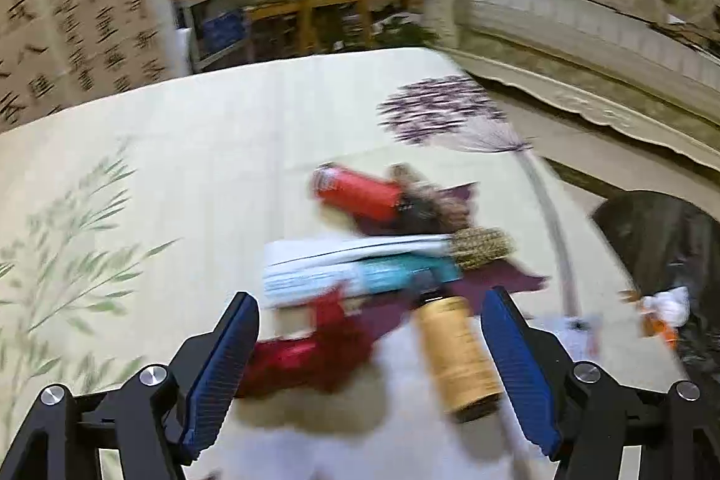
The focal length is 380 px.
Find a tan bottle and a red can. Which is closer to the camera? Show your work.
Tan bottle: at (457, 359), depth ≈ 13.8 cm
Red can: at (358, 191), depth ≈ 21.1 cm
Comparison: 13.8 < 21.1
Closer to the camera: tan bottle
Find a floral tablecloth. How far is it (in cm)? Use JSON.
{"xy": [115, 187], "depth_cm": 24.4}
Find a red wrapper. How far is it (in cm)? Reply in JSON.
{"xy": [314, 350], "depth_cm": 13.4}
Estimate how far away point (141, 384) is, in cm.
6.5
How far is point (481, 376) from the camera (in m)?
0.13
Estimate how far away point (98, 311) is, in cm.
16.8
